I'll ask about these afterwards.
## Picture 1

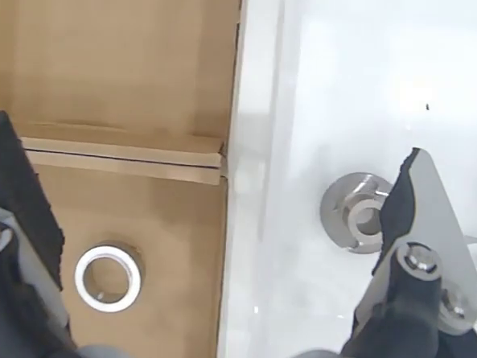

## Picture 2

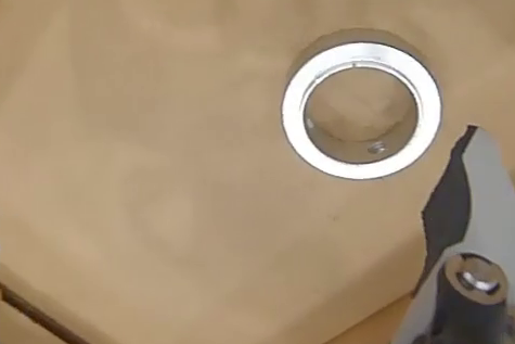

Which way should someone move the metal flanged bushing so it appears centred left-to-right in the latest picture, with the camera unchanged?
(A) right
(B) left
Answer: (B) left
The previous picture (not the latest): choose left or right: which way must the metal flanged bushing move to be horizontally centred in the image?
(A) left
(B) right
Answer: (B) right
